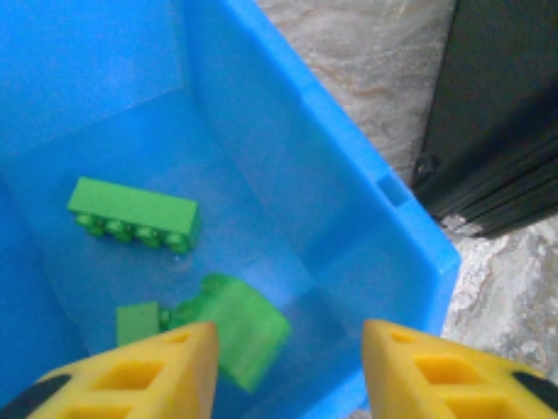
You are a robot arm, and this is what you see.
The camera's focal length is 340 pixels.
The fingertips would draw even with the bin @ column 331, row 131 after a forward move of 5.3 cm.
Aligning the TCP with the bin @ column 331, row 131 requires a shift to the right.
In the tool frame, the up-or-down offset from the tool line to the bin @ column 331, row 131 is 4.5 cm up.
